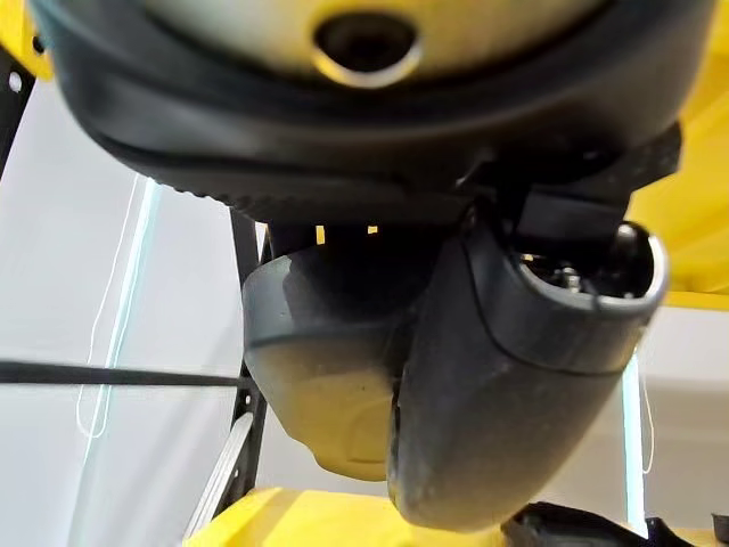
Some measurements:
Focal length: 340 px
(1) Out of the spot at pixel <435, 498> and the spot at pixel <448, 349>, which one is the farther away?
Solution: the spot at pixel <435, 498>
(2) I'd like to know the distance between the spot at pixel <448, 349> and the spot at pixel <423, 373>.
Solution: approx. 12 mm
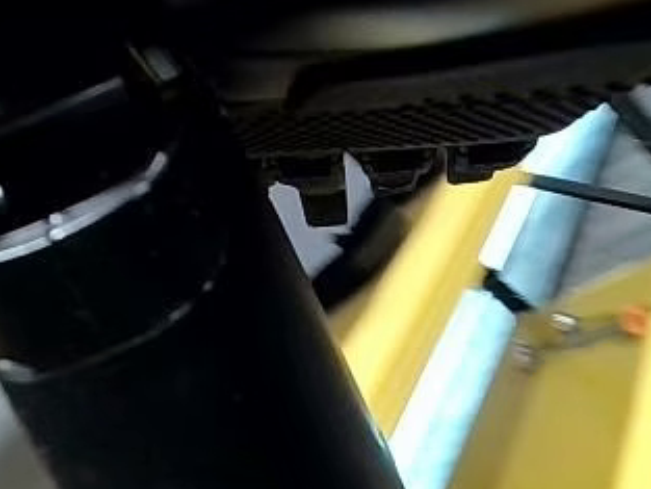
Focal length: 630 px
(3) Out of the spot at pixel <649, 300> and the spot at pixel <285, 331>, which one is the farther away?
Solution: the spot at pixel <649, 300>
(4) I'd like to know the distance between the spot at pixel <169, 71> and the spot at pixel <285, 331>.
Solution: approx. 29 mm
